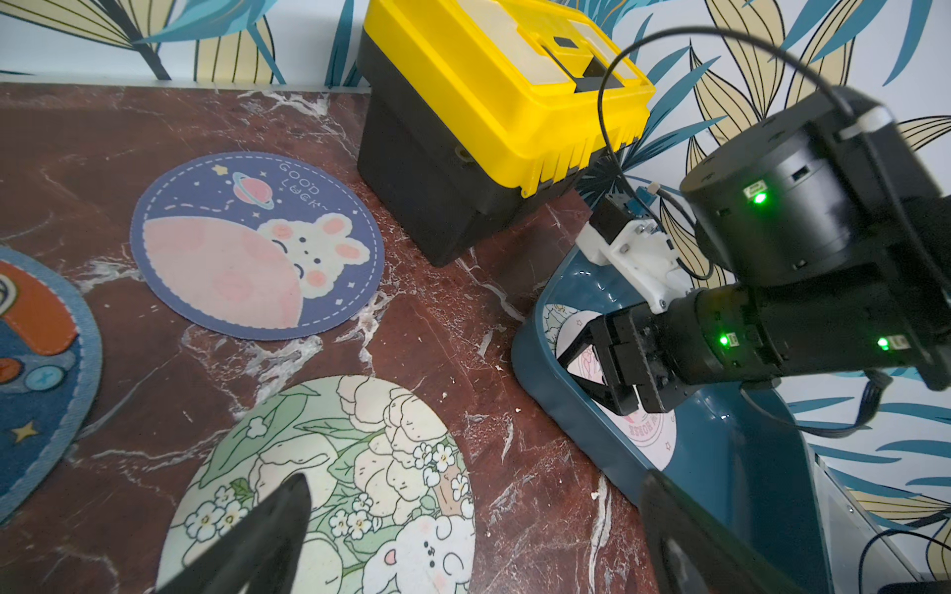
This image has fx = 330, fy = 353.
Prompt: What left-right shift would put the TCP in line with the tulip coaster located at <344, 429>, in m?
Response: For the tulip coaster located at <344, 429>: 0.091 m left.

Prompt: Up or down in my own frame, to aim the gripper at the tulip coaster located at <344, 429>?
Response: In the gripper frame, the vertical direction toward the tulip coaster located at <344, 429> is down.

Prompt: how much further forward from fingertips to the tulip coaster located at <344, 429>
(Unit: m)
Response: Estimated 0.107 m.

